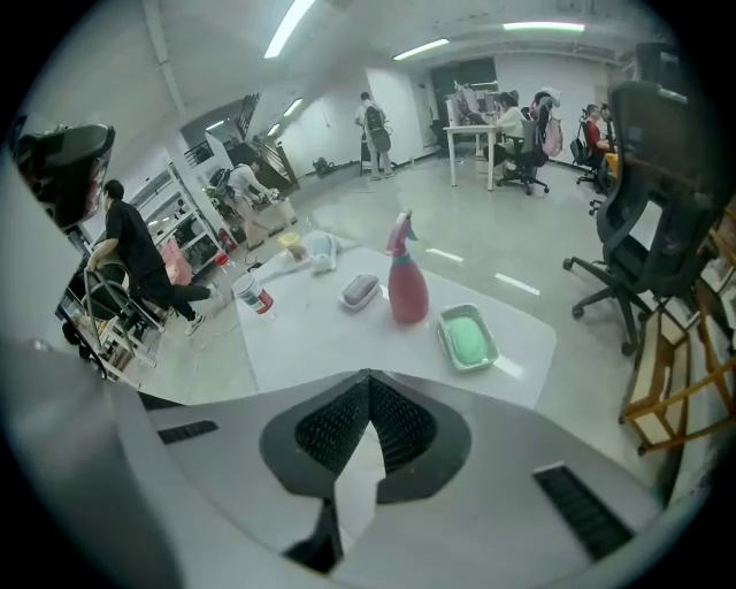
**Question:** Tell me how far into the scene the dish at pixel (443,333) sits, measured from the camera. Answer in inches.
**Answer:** Roughly 12.0 in.

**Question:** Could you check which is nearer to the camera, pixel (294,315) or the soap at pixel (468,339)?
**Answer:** The soap at pixel (468,339).

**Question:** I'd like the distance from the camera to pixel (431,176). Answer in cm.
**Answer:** Roughly 253.1 cm.

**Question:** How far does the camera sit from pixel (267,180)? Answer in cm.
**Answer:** Roughly 429.5 cm.

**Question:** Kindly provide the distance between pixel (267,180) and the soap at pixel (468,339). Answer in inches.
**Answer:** Roughly 244.7 in.

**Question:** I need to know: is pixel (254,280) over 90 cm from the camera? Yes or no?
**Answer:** No.

